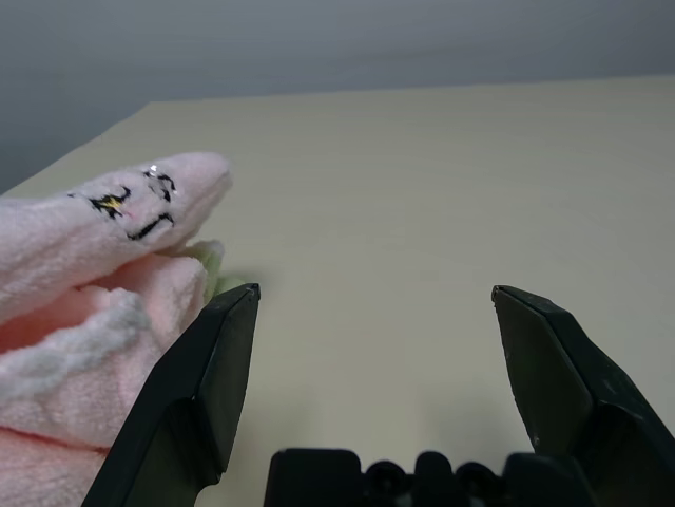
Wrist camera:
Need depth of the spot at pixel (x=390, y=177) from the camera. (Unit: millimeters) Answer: 421 mm.
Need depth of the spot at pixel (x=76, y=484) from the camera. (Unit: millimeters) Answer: 118 mm.
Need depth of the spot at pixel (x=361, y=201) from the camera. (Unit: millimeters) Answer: 373 mm.
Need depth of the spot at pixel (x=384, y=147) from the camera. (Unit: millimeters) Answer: 509 mm.
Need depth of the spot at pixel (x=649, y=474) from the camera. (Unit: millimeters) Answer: 67 mm.
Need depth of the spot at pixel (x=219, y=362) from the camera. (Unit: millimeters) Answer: 89 mm.
